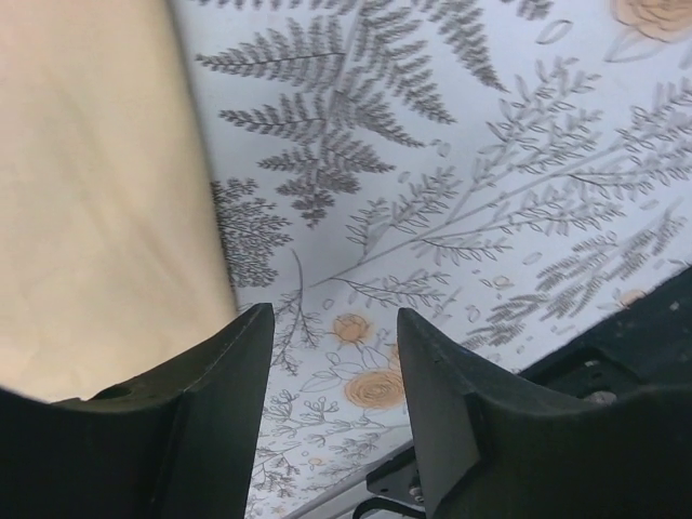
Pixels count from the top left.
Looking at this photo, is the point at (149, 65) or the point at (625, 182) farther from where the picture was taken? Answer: the point at (625, 182)
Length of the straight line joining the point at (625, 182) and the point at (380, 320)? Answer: 0.116 meters
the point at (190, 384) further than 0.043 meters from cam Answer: yes
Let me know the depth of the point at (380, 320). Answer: 0.206 meters
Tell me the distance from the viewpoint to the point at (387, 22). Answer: 0.123 meters
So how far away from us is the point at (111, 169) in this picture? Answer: 0.149 meters
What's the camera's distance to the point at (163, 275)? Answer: 0.184 meters
